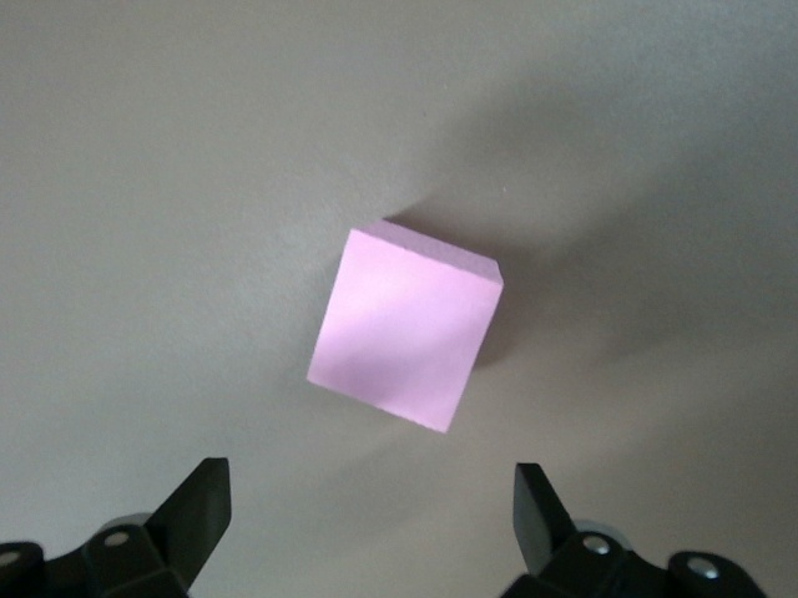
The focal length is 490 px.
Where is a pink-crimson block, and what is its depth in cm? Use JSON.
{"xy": [414, 298], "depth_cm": 17.9}
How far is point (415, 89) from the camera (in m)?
0.218
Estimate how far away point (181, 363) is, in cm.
26.4
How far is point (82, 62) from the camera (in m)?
0.235
